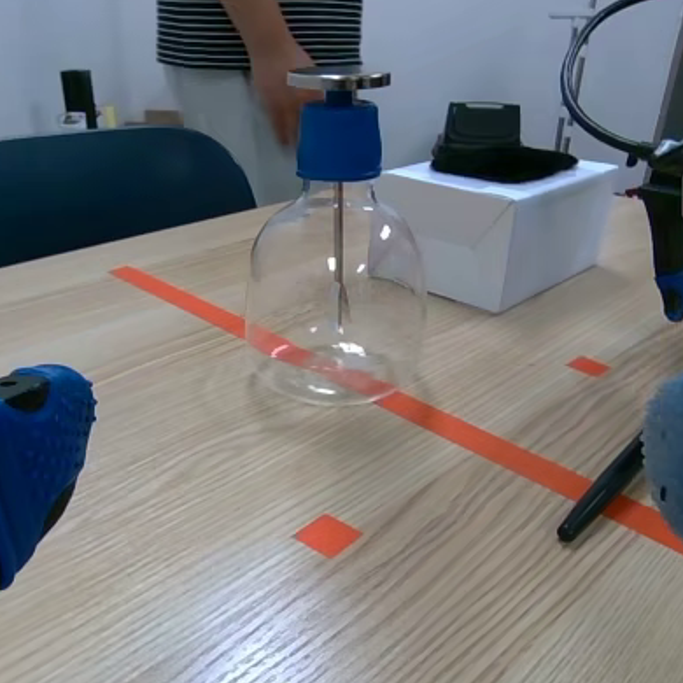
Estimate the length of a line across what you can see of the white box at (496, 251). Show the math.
Real size ~ 8.1 cm
Endpoints: (496, 182), (497, 310)
Apparent size = sqrt((497 - 496)**2 + (310 - 182)**2) = 128 px
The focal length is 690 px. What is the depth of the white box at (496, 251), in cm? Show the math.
Depth = focal length * real size / apparent size = 690 * 8.1 / 128 = 43.7 cm
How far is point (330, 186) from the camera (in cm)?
31.6
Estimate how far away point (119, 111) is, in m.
2.300
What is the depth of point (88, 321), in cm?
44.0
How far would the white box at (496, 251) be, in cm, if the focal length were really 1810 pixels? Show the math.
Depth = focal length * real size / apparent size = 1810 * 8.1 / 128 = 114.5 cm
